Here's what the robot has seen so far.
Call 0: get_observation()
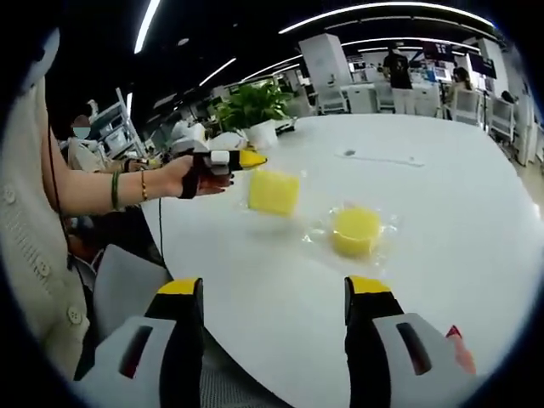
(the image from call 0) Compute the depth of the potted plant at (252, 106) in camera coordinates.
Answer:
69.6 centimetres
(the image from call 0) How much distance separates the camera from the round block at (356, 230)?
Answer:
25.3 centimetres
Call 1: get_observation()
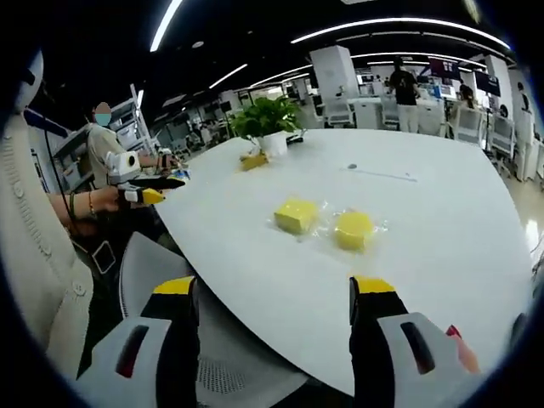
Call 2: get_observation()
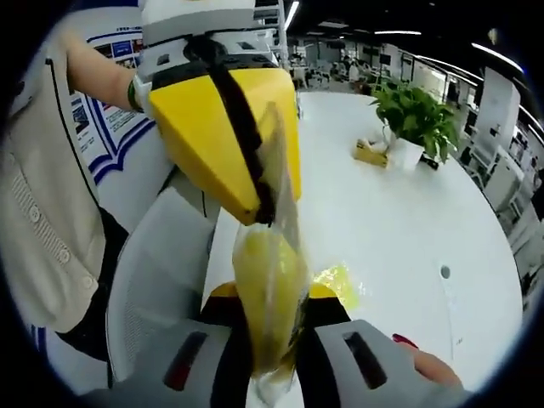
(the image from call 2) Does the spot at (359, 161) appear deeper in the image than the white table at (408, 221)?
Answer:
yep
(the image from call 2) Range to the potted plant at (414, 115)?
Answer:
38.4 centimetres
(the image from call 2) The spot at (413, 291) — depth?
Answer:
27.3 centimetres
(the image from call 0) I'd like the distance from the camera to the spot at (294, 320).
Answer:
21.0 centimetres
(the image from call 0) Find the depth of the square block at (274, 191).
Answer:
30.9 centimetres
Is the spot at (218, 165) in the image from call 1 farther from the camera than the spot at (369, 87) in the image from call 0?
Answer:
nope
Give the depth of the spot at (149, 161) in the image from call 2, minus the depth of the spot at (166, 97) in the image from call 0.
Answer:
-233.9 centimetres
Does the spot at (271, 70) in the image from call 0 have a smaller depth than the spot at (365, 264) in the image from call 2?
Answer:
nope
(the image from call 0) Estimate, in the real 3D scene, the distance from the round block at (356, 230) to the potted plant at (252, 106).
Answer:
67.2 centimetres
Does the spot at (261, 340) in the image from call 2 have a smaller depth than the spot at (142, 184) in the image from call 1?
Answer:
yep
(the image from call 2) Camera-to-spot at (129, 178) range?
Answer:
129.4 centimetres
